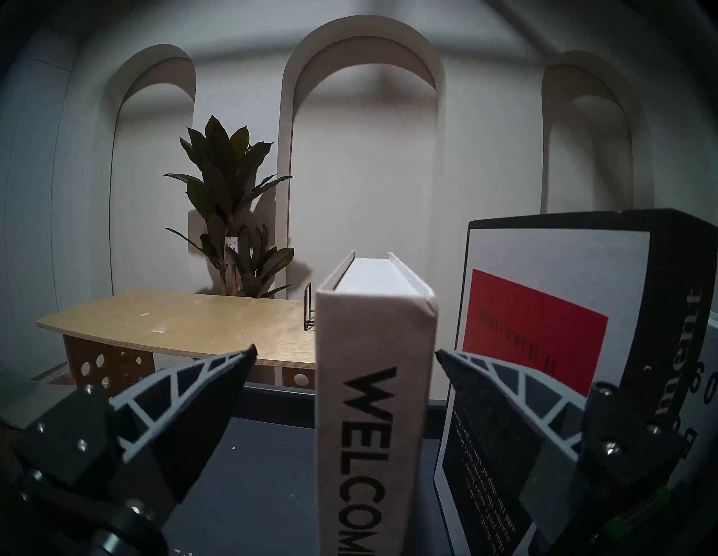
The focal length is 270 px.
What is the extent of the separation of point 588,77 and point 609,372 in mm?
2253

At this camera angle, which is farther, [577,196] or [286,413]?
[577,196]

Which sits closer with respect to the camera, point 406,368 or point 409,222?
point 406,368

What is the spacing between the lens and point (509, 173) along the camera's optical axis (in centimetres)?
126.0

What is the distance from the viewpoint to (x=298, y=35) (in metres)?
1.205

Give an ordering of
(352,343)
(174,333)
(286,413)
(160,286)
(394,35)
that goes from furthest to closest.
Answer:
(160,286), (394,35), (174,333), (286,413), (352,343)

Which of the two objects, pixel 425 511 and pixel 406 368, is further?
pixel 425 511

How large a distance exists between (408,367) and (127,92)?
2.491 metres

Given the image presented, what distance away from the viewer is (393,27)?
1234mm

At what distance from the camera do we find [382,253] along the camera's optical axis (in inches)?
60.70

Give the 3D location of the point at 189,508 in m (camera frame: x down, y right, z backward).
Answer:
(0.216, -0.159, -0.207)

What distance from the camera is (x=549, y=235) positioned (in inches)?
4.84

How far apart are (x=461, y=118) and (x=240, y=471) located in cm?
152.3

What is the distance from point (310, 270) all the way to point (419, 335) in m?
1.549

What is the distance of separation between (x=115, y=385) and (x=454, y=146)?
194.4 centimetres

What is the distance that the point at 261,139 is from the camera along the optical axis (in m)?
1.299

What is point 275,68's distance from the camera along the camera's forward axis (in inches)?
48.75

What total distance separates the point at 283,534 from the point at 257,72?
5.636 feet

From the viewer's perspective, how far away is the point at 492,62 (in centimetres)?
117.9

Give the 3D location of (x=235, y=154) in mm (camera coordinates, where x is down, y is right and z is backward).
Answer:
(-527, -515, -1084)

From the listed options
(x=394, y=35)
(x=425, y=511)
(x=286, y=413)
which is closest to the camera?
(x=425, y=511)

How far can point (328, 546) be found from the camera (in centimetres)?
7.9

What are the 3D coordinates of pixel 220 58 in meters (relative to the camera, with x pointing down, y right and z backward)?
(-1.186, -0.741, -1.239)
